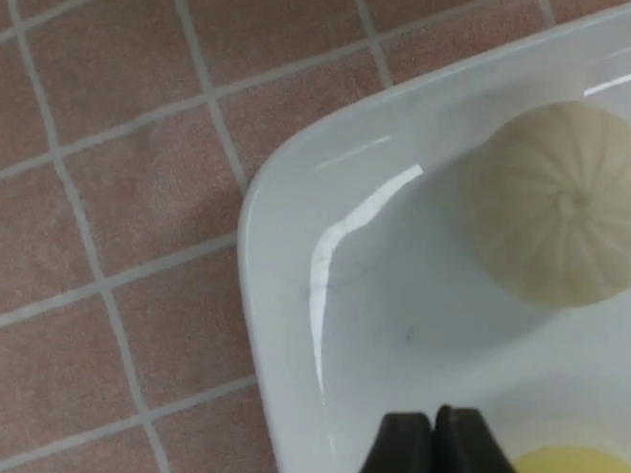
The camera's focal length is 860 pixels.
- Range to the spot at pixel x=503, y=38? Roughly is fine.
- 23 cm.
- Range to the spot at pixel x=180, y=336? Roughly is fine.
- 26 cm.
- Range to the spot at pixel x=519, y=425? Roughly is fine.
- 23 cm.
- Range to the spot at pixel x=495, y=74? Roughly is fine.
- 22 cm.
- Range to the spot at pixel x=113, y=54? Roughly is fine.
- 26 cm.
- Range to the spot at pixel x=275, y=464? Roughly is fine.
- 25 cm.
